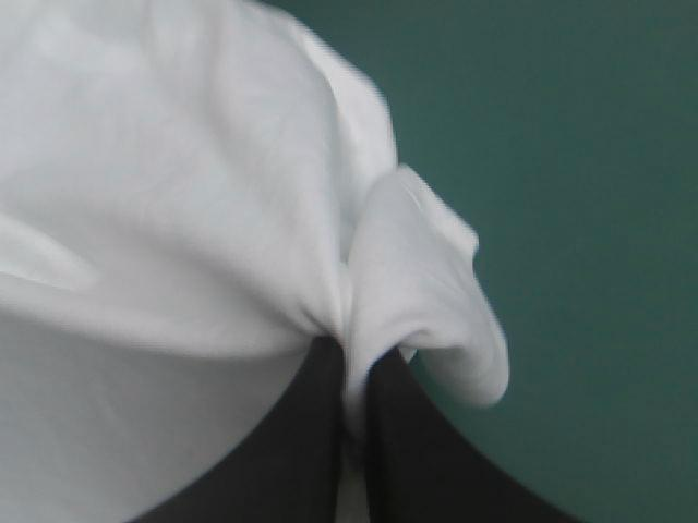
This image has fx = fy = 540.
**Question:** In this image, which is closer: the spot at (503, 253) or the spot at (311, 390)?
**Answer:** The spot at (311, 390)

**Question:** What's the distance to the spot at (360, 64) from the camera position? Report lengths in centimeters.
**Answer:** 32.7 cm

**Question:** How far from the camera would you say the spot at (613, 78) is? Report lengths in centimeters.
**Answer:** 31.6 cm

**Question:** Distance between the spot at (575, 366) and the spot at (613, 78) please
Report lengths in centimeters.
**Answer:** 16.7 cm

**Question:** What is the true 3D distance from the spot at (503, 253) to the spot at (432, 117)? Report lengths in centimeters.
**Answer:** 9.0 cm

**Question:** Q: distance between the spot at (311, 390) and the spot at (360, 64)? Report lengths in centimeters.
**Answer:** 26.8 cm

